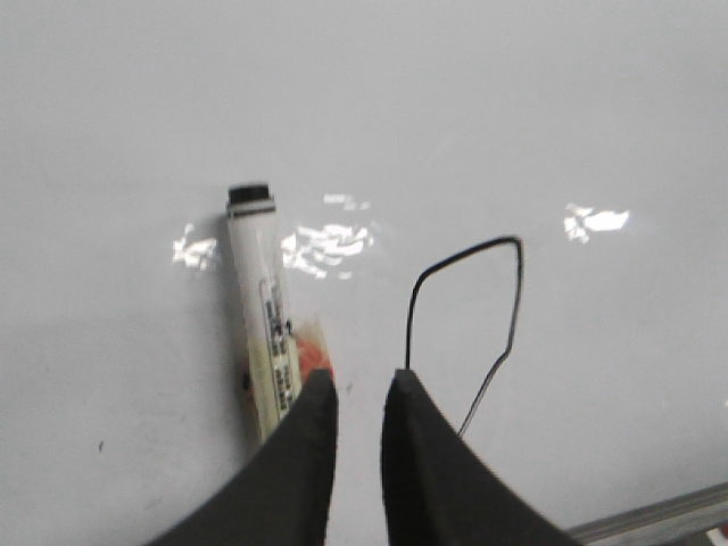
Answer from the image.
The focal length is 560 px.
Looking at this photo, is pixel x=166, y=319 farther from the camera than pixel x=464, y=421? True or false? False.
Find how much deeper pixel x=663, y=193 is than pixel x=399, y=38 in this image. Round it. 0.05 m.
Range to pixel x=410, y=48? Round it. 0.21 m.
depth from camera for pixel x=337, y=214
Round it. 0.20 m.
what depth is pixel x=204, y=224 at
Round it. 0.18 m.
